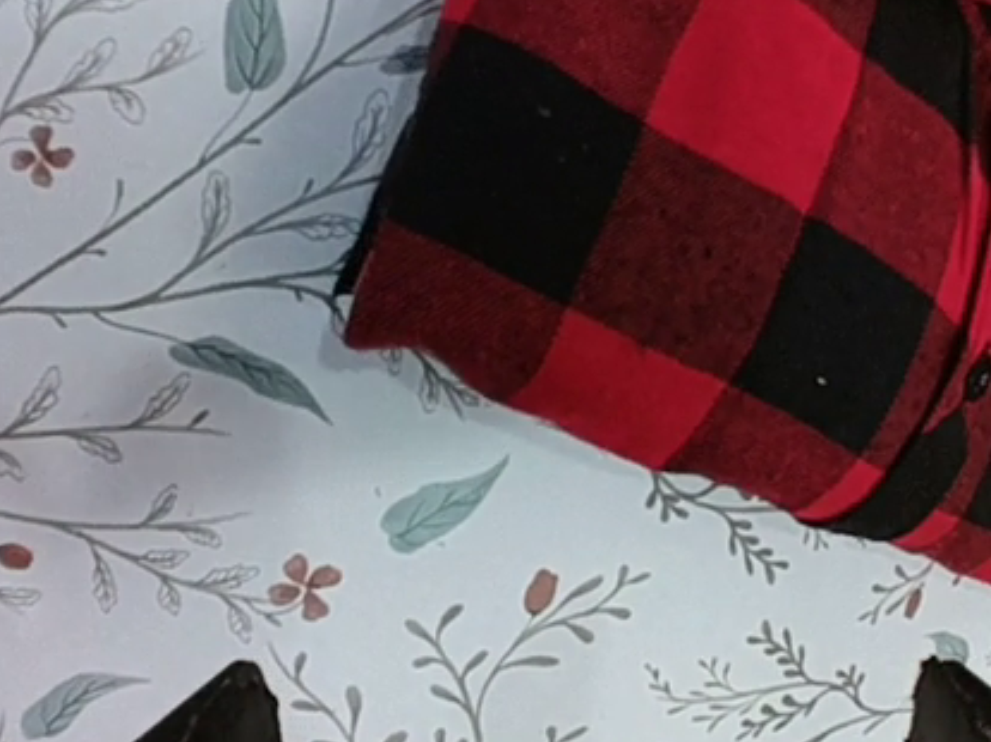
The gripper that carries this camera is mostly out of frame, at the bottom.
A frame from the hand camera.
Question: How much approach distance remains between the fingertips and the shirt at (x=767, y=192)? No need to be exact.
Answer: roughly 9 cm

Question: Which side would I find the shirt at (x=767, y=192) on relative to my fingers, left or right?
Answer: right

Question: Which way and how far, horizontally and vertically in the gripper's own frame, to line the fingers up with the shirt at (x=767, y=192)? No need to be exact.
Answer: right: 3 cm, up: 4 cm

